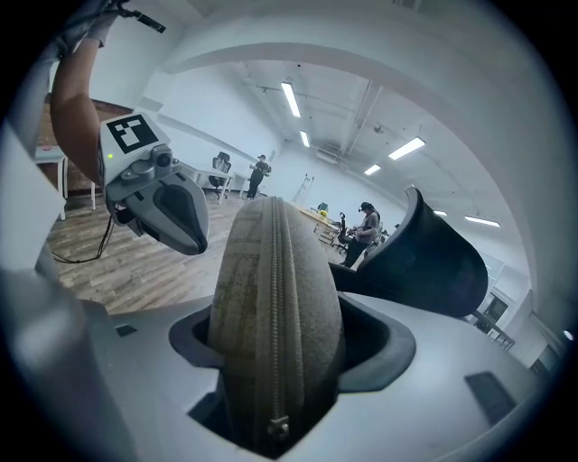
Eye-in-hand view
Query: What's the as-the-crow-flies distance from the surface at (219, 115) to the surface at (284, 171) (m)? Roughly is fine. Reply in plain English.
Result: Straight-line distance, the surface at (219, 115) to the surface at (284, 171): 4.0 m.
Query: Along the viewing direction, how far away is the surface at (284, 171) (m)? Roughly is fine. Answer in a sentence.
Result: The camera is separated from the surface at (284, 171) by 6.5 m.
Query: what depth is the surface at (283, 147) at
[m] Roughly is fine. Answer in a sentence.
Result: The picture puts the surface at (283, 147) at a depth of 6.4 m.
Query: Compared with the surface at (236, 162), is the surface at (401, 136) closer to the camera?
Result: yep
Query: Does the surface at (219, 115) lie beyond 5.9 m of the camera?
Result: nope
Query: Find the distance between the surface at (311, 139) and the camera. [m] Roughly is fine. Answer in a sentence.
Result: The surface at (311, 139) has a depth from the camera of 5.8 m.
Query: is the surface at (247, 157) further away than 8 m from cam
Result: nope
Query: Give me the direct distance from the surface at (283, 147) to the surface at (401, 136). [m] Roughly is fine. Answer in a sentence.
Result: The direct distance between the surface at (283, 147) and the surface at (401, 136) works out to 5.2 m.
